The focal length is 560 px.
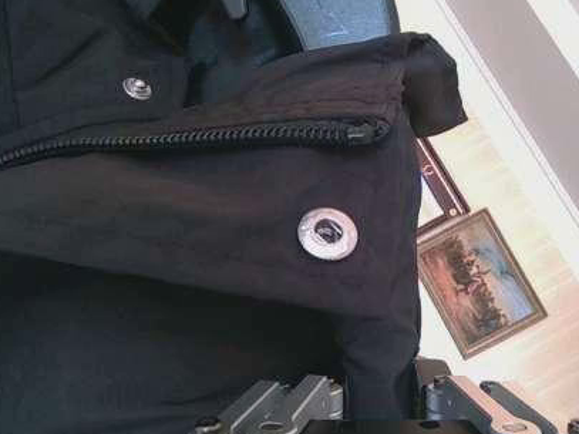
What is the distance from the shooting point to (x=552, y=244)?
3535mm

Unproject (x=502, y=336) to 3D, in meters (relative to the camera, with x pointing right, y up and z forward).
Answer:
(1.387, -0.778, 3.468)

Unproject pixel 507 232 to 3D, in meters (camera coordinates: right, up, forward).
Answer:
(1.457, -0.103, 3.600)

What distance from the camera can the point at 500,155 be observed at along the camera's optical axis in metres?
3.704

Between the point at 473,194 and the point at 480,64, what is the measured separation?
3.014 feet

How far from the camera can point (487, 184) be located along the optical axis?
3.683m

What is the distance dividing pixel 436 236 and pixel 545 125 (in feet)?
3.236

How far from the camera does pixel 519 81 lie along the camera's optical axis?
340.3 centimetres

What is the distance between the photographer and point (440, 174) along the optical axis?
3672 millimetres

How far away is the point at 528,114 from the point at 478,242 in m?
0.897

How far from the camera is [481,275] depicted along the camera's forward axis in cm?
356.2

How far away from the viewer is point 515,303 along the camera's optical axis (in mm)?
3493

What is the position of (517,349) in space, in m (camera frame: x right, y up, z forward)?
(1.477, -0.860, 3.448)

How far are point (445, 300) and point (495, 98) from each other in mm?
1450

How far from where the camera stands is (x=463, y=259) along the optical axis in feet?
11.817

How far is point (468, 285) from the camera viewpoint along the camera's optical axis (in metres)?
3.564
